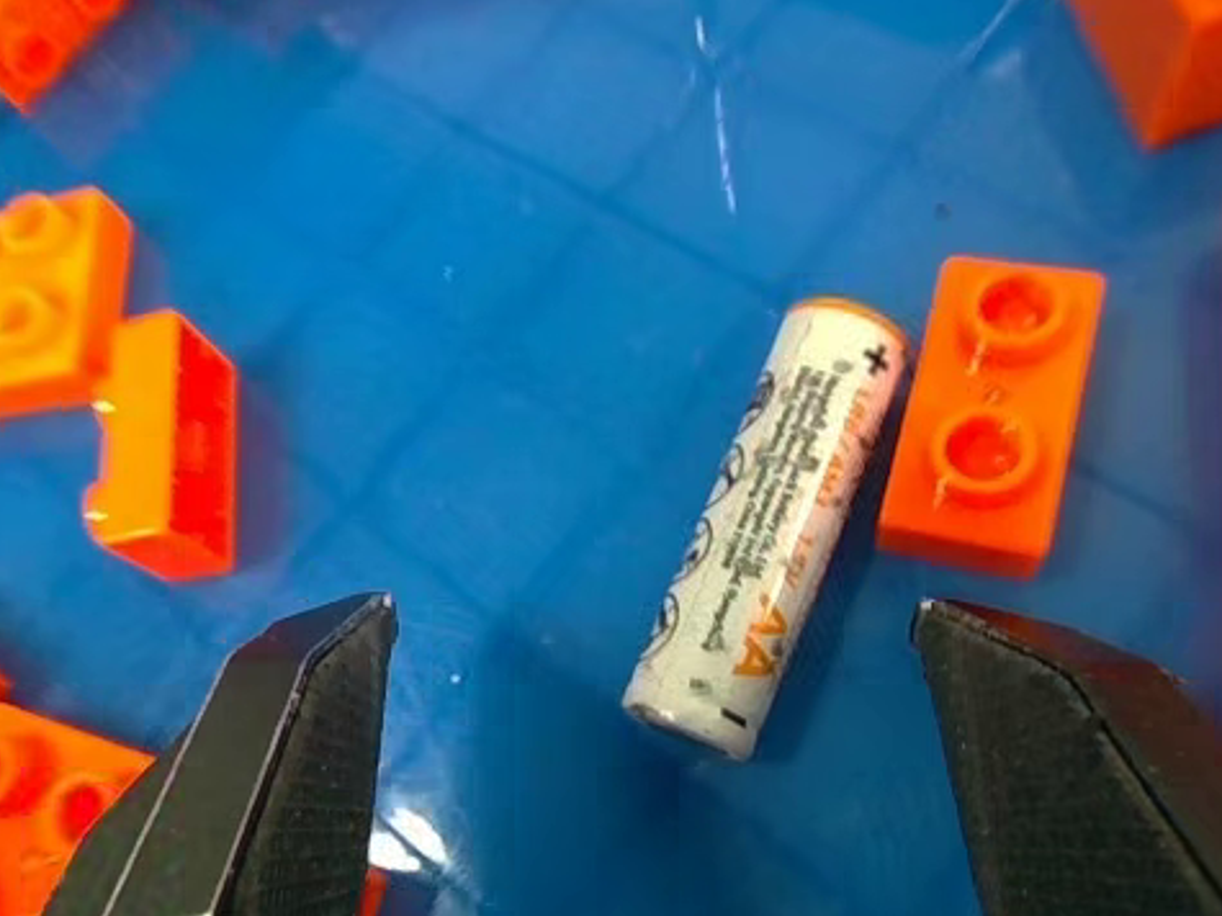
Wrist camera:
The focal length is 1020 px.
Let me know the length of the batteries at (775, 526). I need it in millimeters. Answer: 52
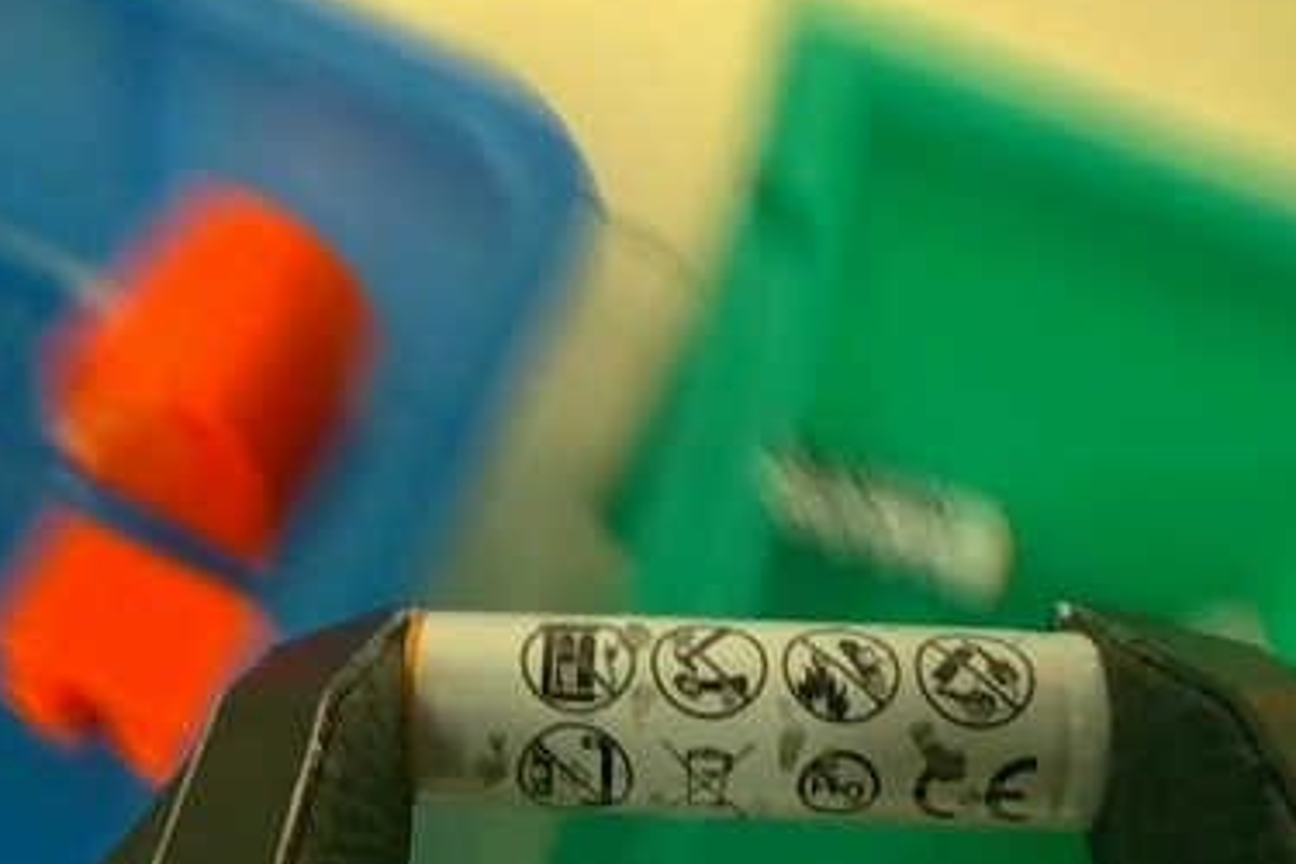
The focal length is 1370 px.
Let me know the length of the battery at (765, 717). I need it in millimeters. Answer: 46
